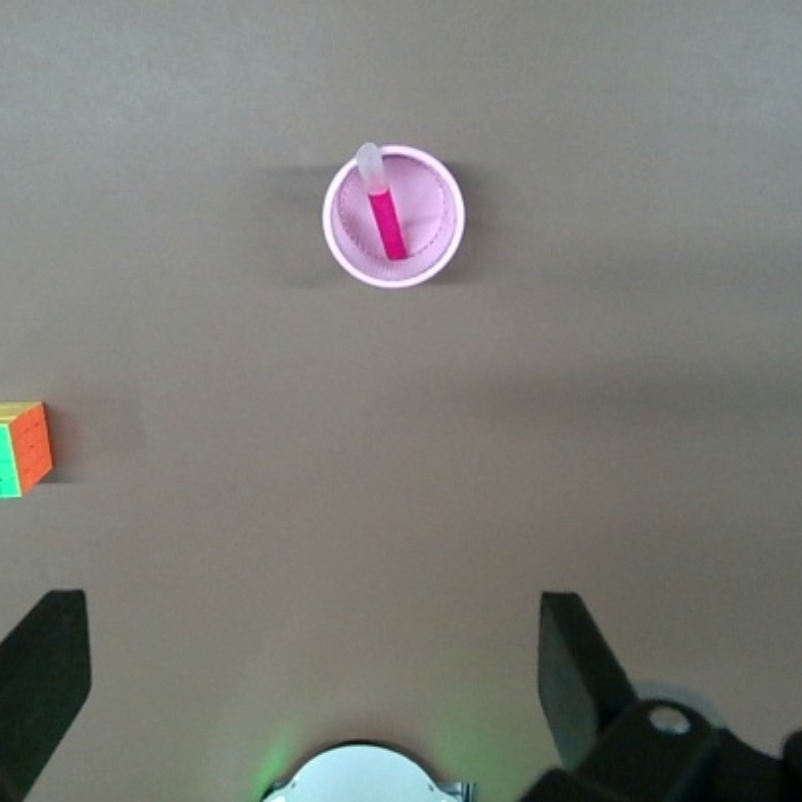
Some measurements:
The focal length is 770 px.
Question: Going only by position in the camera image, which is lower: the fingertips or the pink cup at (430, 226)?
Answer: the fingertips

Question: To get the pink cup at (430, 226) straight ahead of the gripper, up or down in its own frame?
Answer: up

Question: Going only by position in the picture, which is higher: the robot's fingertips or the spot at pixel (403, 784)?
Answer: the robot's fingertips

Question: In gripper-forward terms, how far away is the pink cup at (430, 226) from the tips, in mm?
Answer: ~421 mm

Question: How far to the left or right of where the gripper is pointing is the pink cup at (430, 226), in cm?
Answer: right 6.1 cm

